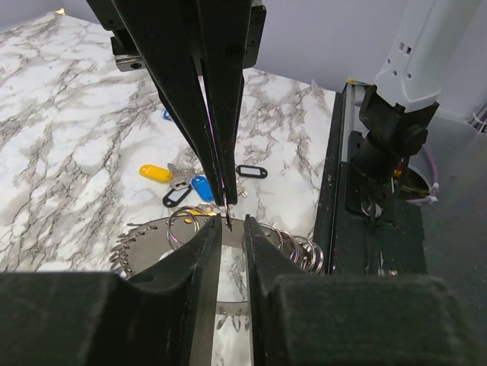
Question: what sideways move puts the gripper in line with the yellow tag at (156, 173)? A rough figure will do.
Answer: Left by 12 centimetres.

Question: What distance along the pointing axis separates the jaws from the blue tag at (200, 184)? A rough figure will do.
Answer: 19 centimetres.

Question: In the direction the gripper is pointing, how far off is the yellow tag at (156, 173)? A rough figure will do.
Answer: 20 centimetres.

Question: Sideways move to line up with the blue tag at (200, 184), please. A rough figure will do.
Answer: Left by 6 centimetres.

